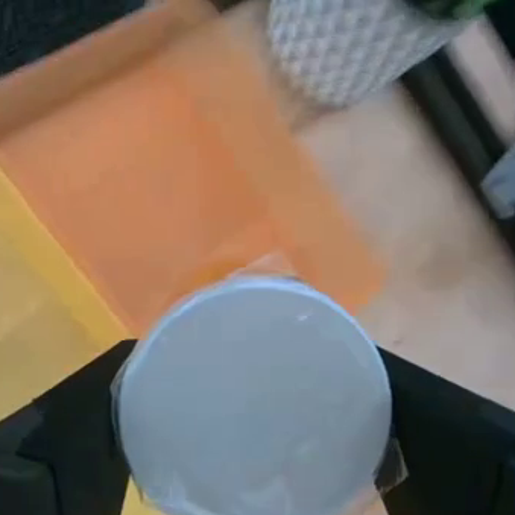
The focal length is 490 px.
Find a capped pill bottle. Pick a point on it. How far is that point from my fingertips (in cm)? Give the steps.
Where the fingertips would meet: pixel (246, 364), depth ≈ 11.0 cm
Capped pill bottle: pixel (252, 398), depth ≈ 8.1 cm
Forward = object depth − fingertip depth = 8.1 − 11.0 = -2.9 cm
Right of the fingertips ≈ -0.2 cm
Down from the fingertips ≈ 0.1 cm
Distance = √(forward² + right² + down²) = √((-2.9)² + (-0.2)² + 0.1²) = 2.9 cm
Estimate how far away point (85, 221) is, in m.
0.351
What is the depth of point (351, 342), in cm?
8.2
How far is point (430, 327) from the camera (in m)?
0.475
